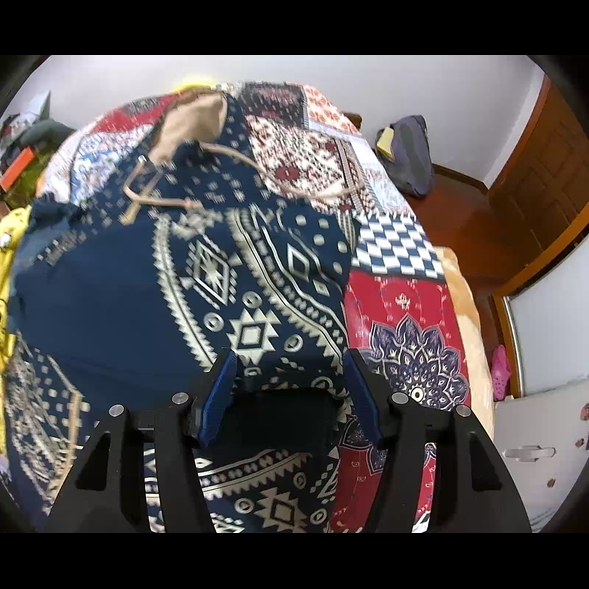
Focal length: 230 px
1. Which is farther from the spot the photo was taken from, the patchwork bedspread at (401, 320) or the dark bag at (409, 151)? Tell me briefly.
I'd go with the dark bag.
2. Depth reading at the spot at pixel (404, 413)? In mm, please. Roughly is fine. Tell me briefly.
Somewhere near 63 mm.
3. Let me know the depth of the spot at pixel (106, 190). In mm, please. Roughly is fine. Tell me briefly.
It's about 214 mm away.
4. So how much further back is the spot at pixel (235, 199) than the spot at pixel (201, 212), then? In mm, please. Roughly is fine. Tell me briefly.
Roughly 27 mm farther from the camera.
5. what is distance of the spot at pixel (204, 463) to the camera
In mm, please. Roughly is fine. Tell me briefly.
The camera is 111 mm from the spot at pixel (204, 463).
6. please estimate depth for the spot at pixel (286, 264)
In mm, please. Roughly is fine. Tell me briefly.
150 mm, roughly.
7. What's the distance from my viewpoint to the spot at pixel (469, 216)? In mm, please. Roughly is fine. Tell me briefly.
Close to 1020 mm.
